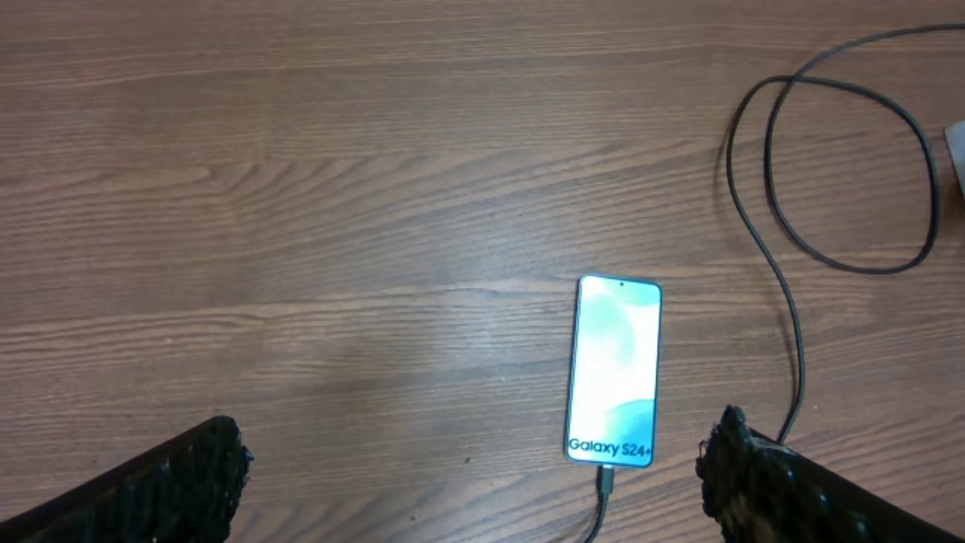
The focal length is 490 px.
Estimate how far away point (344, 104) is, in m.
0.442
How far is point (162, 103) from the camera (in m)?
0.425
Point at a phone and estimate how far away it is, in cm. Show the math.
Position in the image: (611, 417)
Endpoints: (608, 463), (624, 280)
Apparent size = sqrt((624 - 608)^2 + (463 - 280)^2) = 184 px
True size ≈ 15.6 cm
Depth = focal length * true size / apparent size = 490 * 15.6 / 184 = 41.5 cm
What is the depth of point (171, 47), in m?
0.434
